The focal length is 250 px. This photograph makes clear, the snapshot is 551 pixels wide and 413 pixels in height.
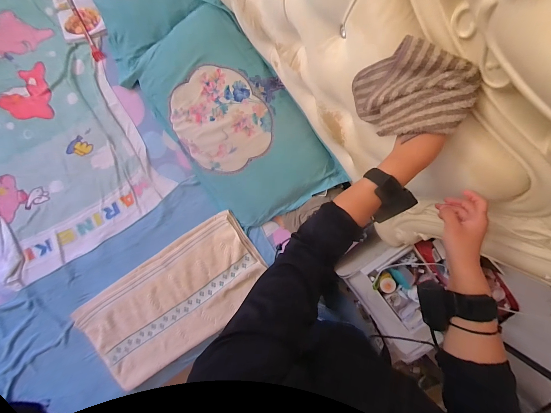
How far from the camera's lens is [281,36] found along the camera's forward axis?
610 mm

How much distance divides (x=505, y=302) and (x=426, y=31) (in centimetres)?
89.6

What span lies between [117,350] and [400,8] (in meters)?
1.23

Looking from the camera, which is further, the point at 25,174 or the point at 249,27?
the point at 25,174

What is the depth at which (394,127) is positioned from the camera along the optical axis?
0.39m

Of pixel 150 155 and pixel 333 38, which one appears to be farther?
pixel 150 155

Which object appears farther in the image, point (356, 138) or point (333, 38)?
point (356, 138)

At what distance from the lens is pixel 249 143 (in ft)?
2.71

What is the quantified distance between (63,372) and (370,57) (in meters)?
1.35

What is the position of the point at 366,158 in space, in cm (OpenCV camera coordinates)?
(22.7, -11.9, 63.5)

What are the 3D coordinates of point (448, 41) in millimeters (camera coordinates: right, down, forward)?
(239, -228, 351)

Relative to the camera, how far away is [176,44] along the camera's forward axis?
0.83 metres

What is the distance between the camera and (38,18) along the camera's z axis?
843mm

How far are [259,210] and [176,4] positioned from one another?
69.9cm

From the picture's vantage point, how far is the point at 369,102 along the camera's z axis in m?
0.44

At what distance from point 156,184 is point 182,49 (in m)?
0.46

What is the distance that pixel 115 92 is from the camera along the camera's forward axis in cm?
88.5

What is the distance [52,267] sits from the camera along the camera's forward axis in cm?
88.8

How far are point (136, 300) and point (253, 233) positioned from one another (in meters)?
0.48

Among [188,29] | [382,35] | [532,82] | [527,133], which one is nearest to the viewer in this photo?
[532,82]

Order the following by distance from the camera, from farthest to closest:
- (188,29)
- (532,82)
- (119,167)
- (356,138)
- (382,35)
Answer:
(119,167) > (188,29) > (356,138) > (382,35) > (532,82)

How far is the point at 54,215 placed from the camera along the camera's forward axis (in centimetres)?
90.0

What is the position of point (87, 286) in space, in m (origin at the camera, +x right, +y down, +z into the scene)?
(-0.677, 0.287, 0.916)
